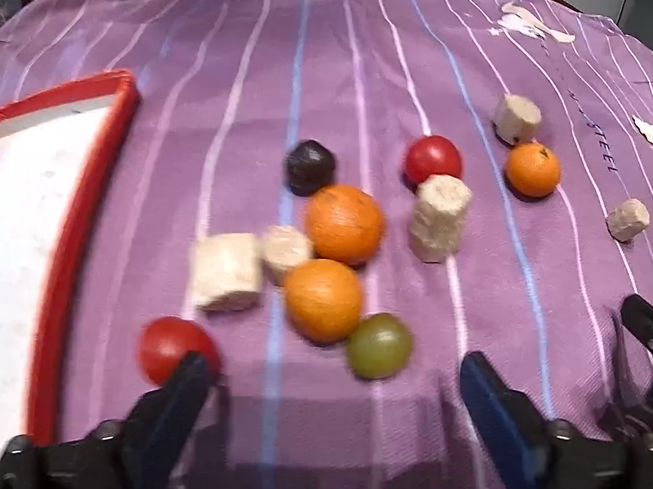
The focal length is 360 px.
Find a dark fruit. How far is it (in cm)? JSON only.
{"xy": [311, 164], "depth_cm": 17.5}
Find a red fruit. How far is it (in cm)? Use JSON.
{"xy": [169, 337], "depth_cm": 12.3}
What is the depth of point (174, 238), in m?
0.170
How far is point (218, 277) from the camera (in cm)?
14.0
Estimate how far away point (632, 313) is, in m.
0.139
